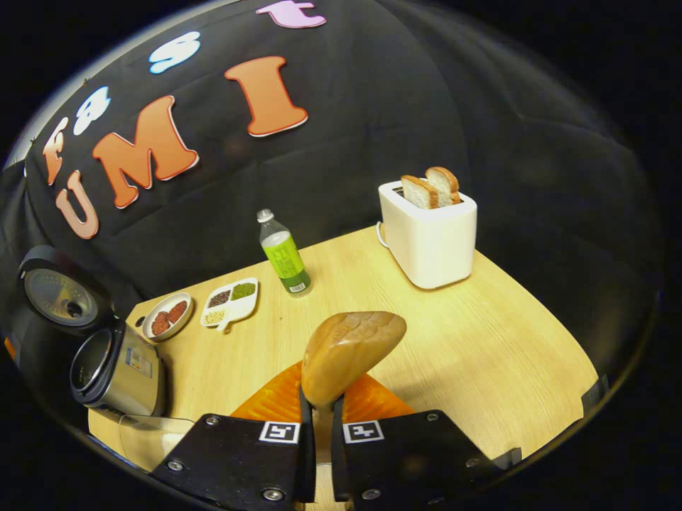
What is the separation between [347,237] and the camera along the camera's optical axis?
65.6cm

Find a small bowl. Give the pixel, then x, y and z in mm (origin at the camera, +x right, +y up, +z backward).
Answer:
(166, 317), at (-493, -202, -490)

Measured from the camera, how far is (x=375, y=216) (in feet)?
2.311

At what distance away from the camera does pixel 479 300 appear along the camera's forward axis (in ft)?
1.065

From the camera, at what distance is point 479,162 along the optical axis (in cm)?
57.8

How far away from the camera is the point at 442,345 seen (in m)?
0.279

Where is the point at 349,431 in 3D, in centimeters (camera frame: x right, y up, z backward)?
(0.6, -7.4, -6.1)

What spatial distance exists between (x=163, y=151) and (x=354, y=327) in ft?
2.355

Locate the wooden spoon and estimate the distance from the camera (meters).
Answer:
[352, 348], 0.080 meters

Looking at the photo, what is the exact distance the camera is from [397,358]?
28.4 centimetres

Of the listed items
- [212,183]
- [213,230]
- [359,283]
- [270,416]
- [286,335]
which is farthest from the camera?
[213,230]

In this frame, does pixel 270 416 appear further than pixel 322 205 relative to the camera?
No

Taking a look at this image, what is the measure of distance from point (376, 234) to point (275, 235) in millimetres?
309

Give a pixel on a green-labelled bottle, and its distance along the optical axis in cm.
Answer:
[285,256], 41.5 cm

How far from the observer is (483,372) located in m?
0.215

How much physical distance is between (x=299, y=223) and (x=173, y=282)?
54.4 cm

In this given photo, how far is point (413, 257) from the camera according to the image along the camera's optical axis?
0.358 m

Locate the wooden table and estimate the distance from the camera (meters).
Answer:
[486,348], 0.245 meters

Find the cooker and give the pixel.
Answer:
(118, 369)

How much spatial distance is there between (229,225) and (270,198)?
0.158m

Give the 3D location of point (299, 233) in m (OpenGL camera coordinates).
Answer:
(-0.125, 0.077, -0.682)

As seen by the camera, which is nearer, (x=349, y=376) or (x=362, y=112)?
(x=349, y=376)

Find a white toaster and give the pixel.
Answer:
(428, 230)
